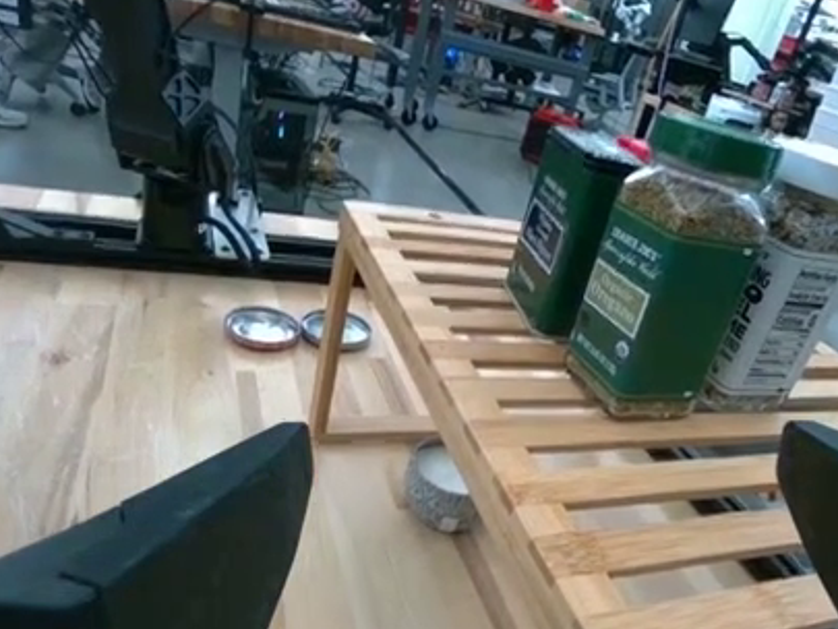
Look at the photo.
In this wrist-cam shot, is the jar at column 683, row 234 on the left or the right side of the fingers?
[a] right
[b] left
a
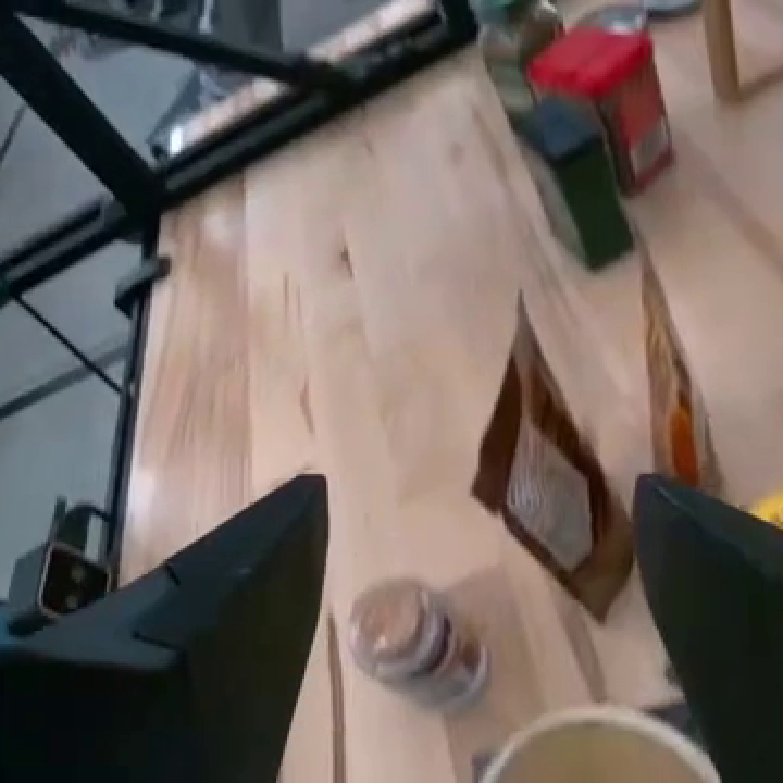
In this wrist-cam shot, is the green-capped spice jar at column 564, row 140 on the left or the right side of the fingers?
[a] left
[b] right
b
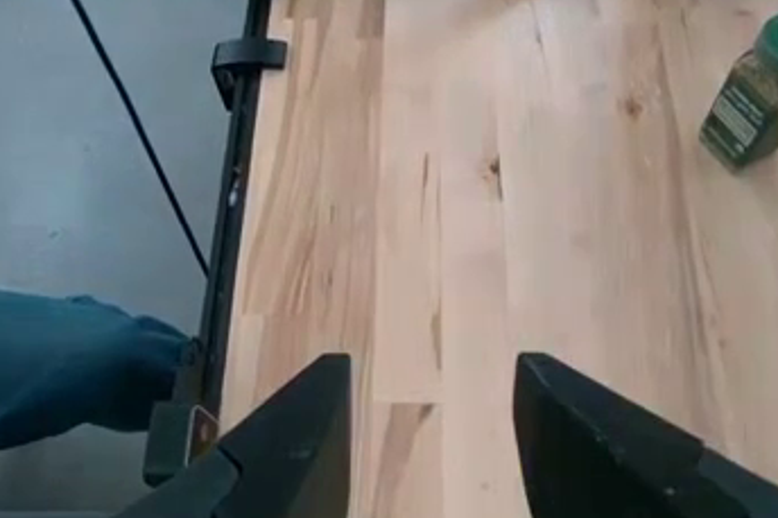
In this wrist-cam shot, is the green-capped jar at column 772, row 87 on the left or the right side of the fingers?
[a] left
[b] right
b
